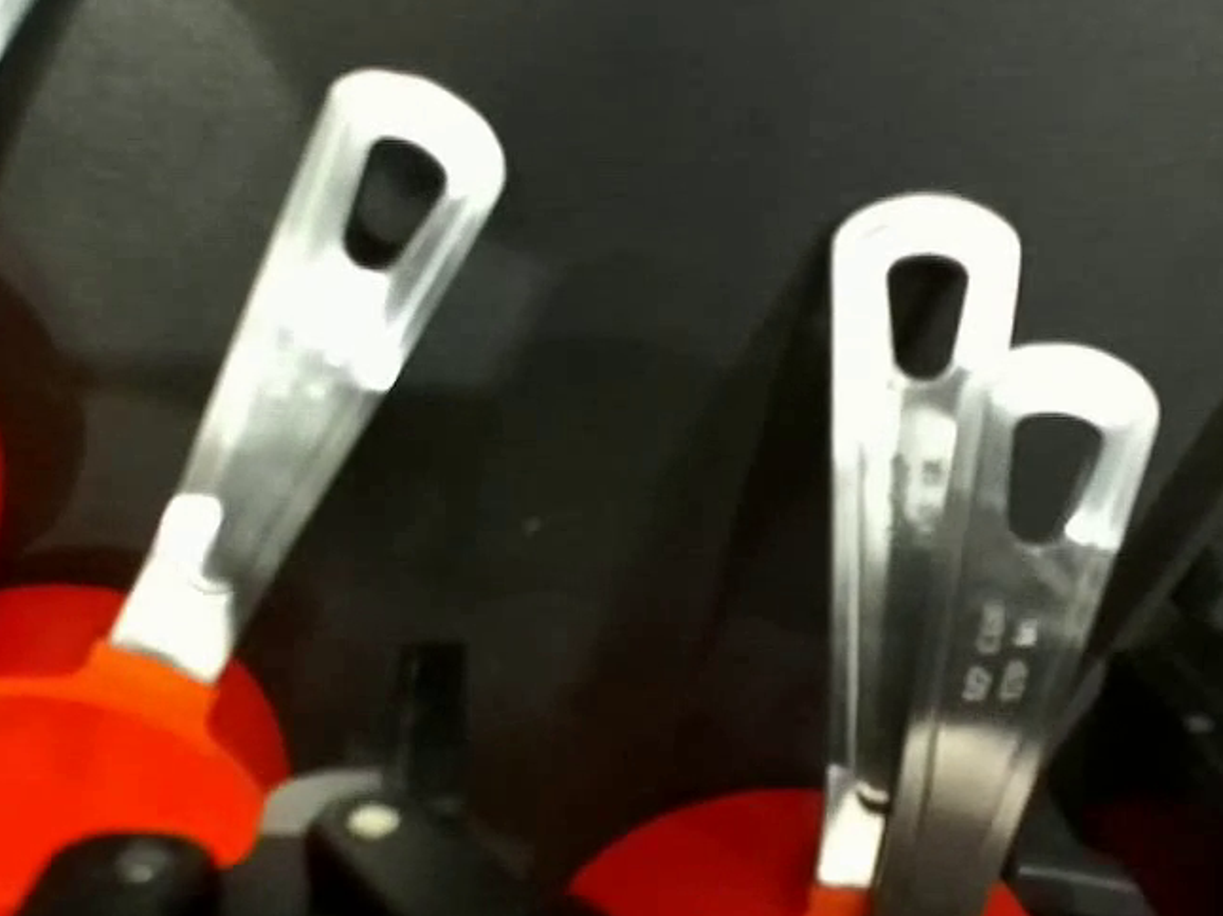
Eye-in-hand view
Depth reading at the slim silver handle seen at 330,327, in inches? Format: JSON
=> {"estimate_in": 5.9}
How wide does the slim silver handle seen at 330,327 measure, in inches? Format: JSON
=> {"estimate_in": 0.7}
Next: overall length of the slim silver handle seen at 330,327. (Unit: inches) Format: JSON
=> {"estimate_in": 2.8}
